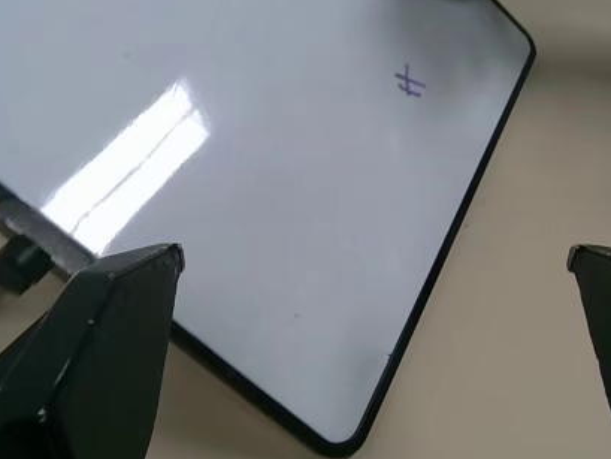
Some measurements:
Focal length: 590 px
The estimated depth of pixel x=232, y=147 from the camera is 8.3 inches.
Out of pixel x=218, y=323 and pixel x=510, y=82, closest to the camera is pixel x=218, y=323.
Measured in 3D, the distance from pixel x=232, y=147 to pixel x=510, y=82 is 6.9 inches.
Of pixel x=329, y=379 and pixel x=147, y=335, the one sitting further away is pixel x=329, y=379.
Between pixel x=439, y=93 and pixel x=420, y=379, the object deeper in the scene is pixel x=439, y=93.
